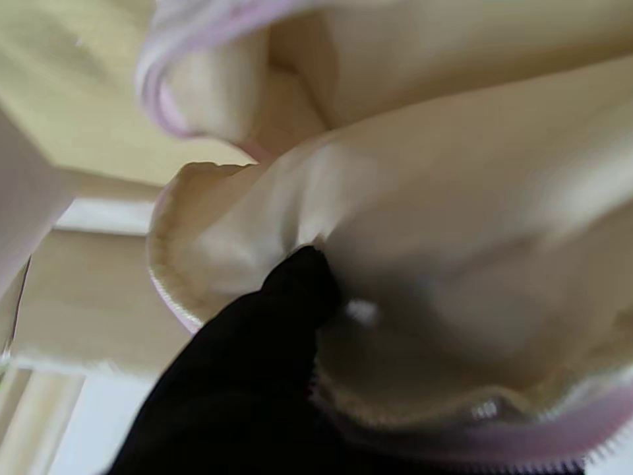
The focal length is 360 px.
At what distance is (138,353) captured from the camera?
0.506 m

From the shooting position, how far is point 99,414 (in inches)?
19.45

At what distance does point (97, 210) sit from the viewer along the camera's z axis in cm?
59.7

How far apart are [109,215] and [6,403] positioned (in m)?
0.293

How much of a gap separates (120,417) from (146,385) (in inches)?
1.97

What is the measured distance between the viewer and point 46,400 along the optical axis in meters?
0.511

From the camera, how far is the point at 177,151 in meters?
0.429

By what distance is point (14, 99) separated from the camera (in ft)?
1.282

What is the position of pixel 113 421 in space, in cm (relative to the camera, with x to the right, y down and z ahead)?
(-26.7, 24.4, 48.9)

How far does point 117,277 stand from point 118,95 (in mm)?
315

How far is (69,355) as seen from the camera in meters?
0.520

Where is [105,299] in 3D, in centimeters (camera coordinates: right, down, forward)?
(-30.4, 8.9, 54.1)

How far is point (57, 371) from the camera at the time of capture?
0.519 meters

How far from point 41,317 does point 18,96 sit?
1.052 ft

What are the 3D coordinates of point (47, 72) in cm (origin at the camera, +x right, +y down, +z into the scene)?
(-22.3, -13.7, 31.5)

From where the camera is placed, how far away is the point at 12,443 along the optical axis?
1.641ft
